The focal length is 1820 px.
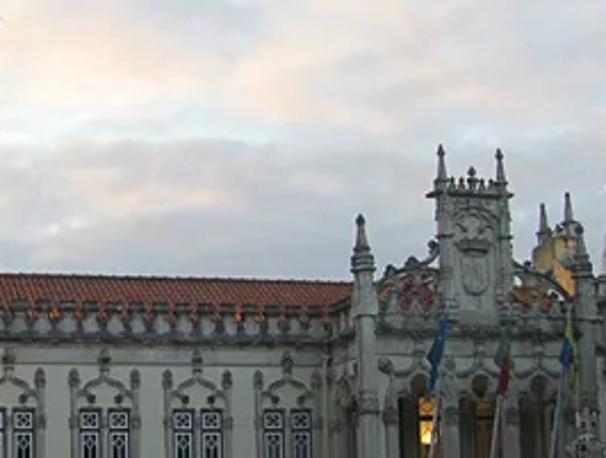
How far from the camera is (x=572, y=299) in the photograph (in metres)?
55.2

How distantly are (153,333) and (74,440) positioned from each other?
12.6 feet

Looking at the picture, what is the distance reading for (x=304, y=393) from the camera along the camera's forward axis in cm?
5403

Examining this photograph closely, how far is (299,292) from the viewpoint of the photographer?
5697 centimetres

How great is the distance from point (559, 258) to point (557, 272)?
72 centimetres

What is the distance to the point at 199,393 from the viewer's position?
52.8 meters

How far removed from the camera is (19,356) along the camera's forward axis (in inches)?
2014

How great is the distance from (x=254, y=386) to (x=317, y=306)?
345cm

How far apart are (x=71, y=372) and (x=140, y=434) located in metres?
2.64

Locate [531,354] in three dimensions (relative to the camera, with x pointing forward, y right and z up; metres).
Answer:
(54.42, 6.79, -3.72)

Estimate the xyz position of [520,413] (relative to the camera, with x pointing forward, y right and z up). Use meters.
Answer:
(54.85, 6.50, -5.52)

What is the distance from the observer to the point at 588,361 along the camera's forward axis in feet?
179

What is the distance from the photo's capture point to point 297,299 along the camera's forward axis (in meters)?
56.2

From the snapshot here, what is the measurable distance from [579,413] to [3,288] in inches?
671

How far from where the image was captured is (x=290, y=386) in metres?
53.9

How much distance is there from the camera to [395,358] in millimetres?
52246

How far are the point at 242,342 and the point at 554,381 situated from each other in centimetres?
936

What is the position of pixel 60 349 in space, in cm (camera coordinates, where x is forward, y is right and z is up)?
(5161, -689, -343)
